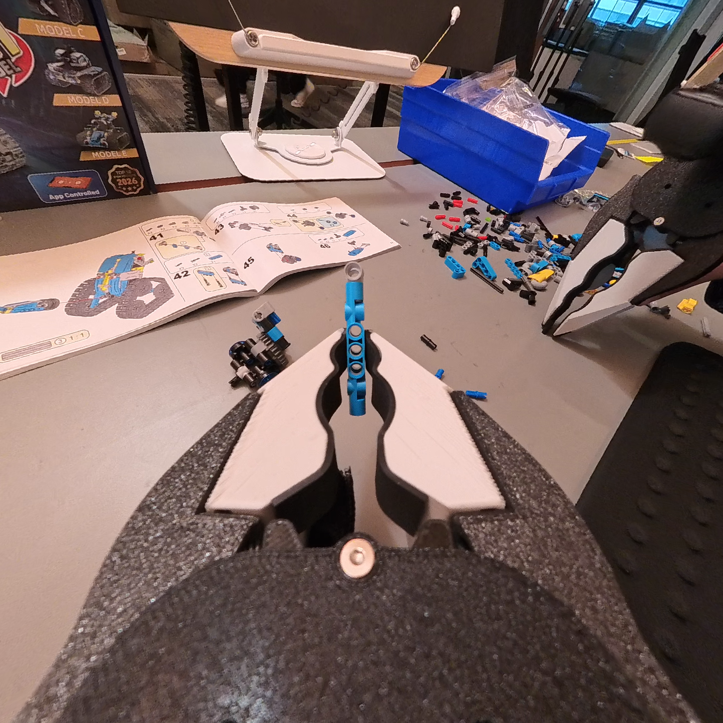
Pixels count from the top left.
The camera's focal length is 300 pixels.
(1) Is point (378, 456) less than 4cm from the camera?
Solution: no
(2) Point (81, 335) and point (109, 79): distance? A rough figure will do. Reply in plain English.
Solution: My estimate is 23cm.
(3) From the camera, how far is point (61, 340)? A rough figure will do. Reply in plain English.
Solution: 21cm, roughly.
